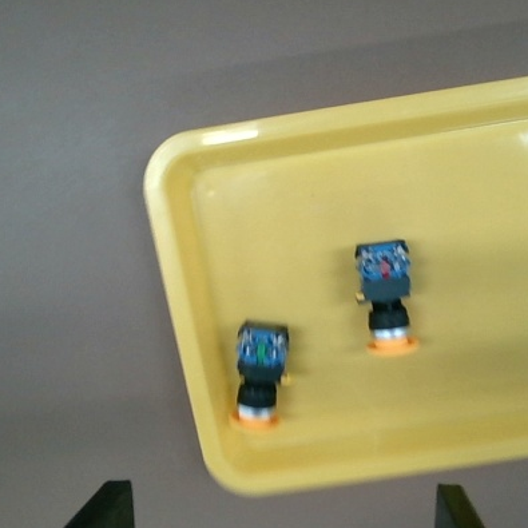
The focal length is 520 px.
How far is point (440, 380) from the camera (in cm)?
40.4
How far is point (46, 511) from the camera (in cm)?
42.9
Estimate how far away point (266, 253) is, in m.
0.38
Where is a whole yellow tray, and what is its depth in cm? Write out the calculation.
Position in the image: (213, 185)
Opposite edges: (387, 99), (444, 469)
Apparent span = sqrt((444 - 387)**2 + (469 - 99)**2) = 374 px
True span ~ 26.7 cm
Depth = focal length * true span / apparent span = 520 * 26.7 / 374 = 37.1 cm
